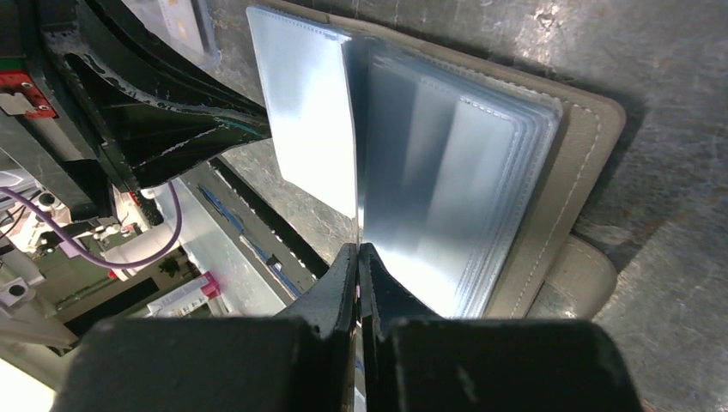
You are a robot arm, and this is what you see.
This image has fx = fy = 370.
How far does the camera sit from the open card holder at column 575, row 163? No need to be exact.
roughly 9 cm
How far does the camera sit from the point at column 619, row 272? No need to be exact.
roughly 10 cm
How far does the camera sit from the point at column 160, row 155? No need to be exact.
roughly 18 cm
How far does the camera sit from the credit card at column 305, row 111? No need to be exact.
roughly 16 cm
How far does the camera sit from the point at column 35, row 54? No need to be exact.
roughly 10 cm
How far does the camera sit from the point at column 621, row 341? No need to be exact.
roughly 11 cm
